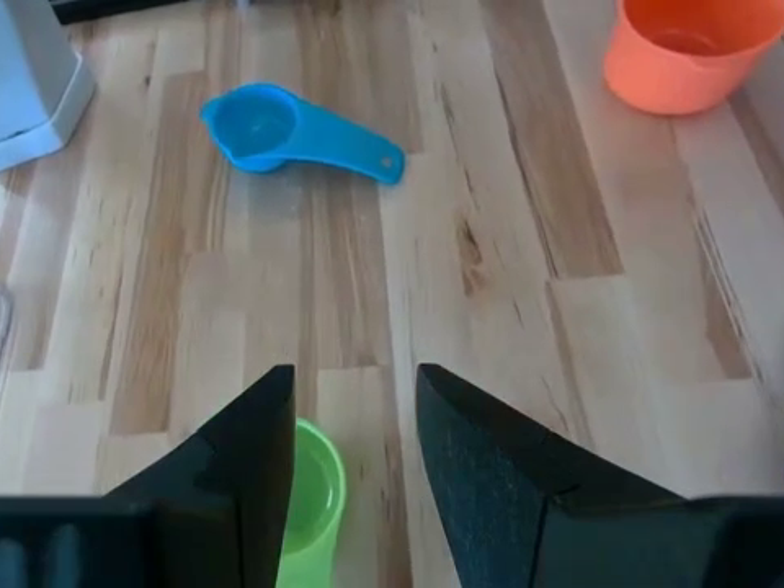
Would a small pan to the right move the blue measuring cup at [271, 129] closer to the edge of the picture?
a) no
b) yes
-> b
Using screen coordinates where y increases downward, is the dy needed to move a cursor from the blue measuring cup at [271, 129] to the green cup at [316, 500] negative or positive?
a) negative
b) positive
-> b
